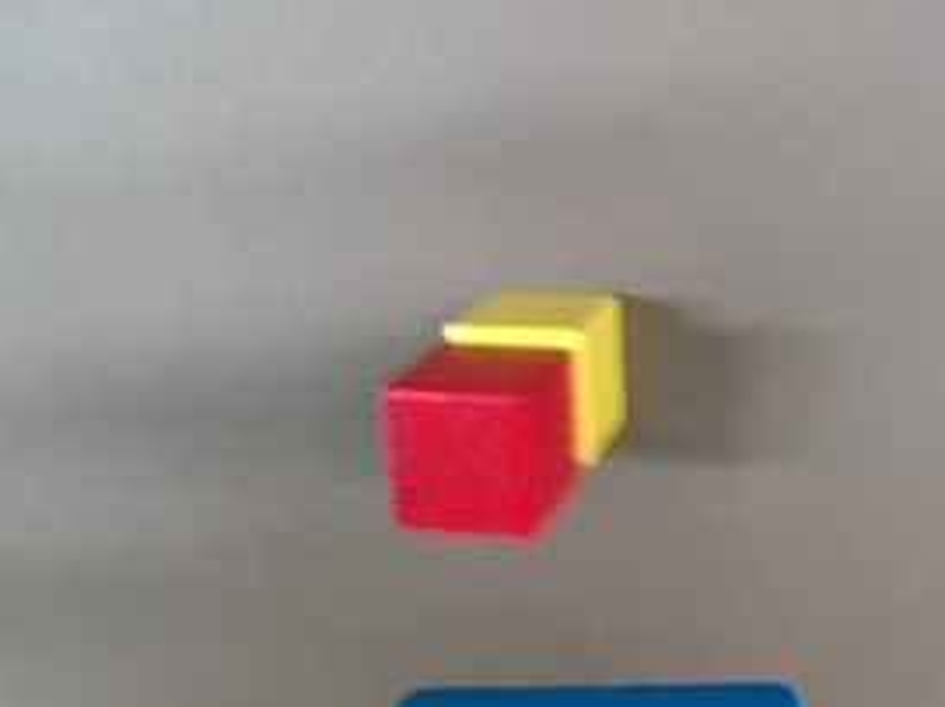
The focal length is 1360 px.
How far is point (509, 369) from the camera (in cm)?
43.4
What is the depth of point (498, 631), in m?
0.557
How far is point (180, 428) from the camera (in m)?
0.555
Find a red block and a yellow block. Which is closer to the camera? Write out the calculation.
Red block: at (477, 435), depth ≈ 41.7 cm
Yellow block: at (579, 323), depth ≈ 46.0 cm
Depths: 41.7 < 46.0
Closer to the camera: red block
